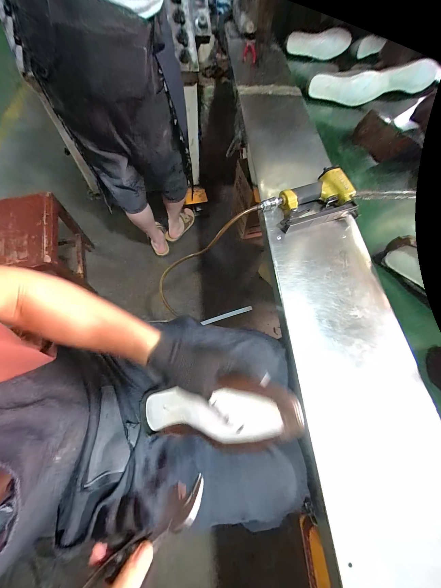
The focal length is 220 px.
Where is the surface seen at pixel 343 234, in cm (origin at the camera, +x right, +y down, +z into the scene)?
(29.1, -14.0, 51.5)

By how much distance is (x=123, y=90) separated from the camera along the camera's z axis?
1.834 feet

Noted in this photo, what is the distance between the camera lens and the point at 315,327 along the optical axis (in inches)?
16.50

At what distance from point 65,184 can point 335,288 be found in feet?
5.665

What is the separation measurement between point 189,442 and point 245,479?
10.4cm

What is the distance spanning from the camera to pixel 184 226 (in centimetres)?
133.7

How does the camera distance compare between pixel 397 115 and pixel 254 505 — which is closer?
pixel 254 505

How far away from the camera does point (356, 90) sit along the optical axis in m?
0.782

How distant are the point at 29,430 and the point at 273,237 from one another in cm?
50.2

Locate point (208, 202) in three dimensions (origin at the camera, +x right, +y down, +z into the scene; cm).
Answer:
(-7.4, -57.6, 138.1)

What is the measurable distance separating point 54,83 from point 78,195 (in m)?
0.938

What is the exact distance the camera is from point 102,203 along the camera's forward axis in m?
1.308

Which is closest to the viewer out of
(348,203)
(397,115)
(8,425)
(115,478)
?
(8,425)

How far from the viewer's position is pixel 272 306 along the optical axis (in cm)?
113.7

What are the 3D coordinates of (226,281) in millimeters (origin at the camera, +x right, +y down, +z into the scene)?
(36, -78, 1330)

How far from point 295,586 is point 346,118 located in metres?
1.813

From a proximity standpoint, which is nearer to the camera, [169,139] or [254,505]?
[254,505]

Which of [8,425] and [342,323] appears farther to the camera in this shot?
[342,323]

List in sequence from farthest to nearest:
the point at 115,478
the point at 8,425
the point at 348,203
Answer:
the point at 348,203
the point at 115,478
the point at 8,425

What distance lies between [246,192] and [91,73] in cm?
88.1

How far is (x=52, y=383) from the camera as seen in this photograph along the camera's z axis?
0.976ft

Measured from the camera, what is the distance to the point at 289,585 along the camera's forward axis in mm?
789

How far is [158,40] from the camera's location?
579 mm
